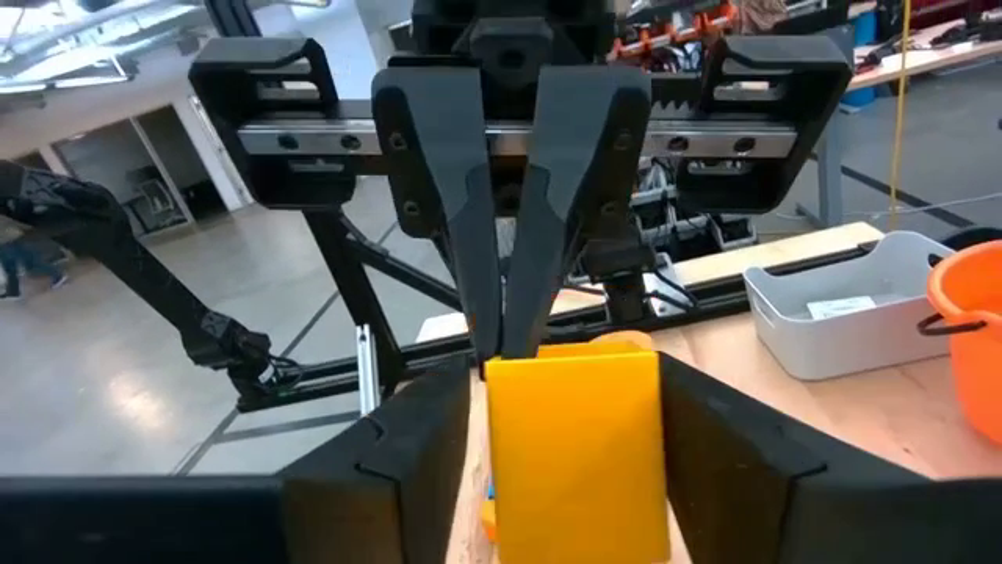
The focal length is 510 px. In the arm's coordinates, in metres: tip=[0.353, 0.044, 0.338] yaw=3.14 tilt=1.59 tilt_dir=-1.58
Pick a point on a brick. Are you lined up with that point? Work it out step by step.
Brick: at (572, 431)
Spot straight below the gripper: (551, 371)
Gap right in the picture ≈ 0.002 m
Gap up in the picture ≈ -0.020 m
Picture right, in the arm's axes = (cos(yaw), sin(yaw)) = (cos(3.14), sin(3.14)) = (-1.000, 0.002)
Picture up, in the arm's axes = (-sin(yaw), cos(yaw)) = (-0.002, -1.000)
Move = gap right × picture right + gap up × picture up = 0.002 × (-1.000, 0.002) + (-0.020) × (-0.002, -1.000) = (-0.002, 0.020) m
Goal = tip + move = (0.353, 0.044) + (-0.002, 0.020) = (0.351, 0.064) m
Distance to move = √((-0.002)² + 0.020²) = 0.02010 m
Lined up (within 0.02 m)? 0.02010 ≥ 0.02, so no
